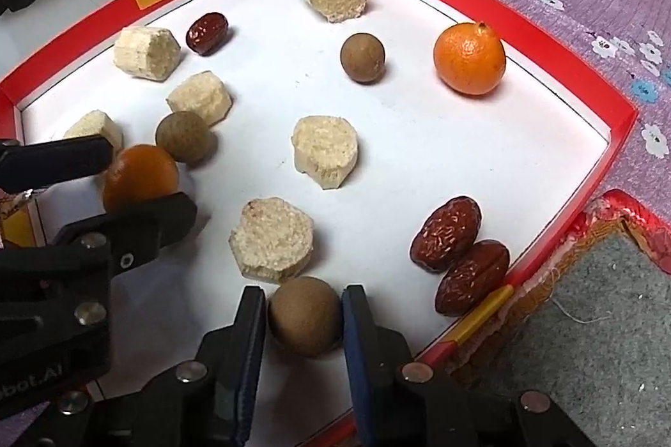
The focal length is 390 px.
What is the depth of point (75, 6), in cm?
180.4
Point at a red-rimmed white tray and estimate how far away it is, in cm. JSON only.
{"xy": [530, 150], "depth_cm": 15.4}
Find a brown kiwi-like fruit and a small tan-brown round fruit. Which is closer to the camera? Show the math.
Brown kiwi-like fruit: pixel (185, 138), depth ≈ 15.2 cm
Small tan-brown round fruit: pixel (306, 322), depth ≈ 11.0 cm
Depths: 11.0 < 15.2
Closer: small tan-brown round fruit
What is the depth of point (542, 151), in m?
0.154
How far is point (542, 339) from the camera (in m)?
0.112
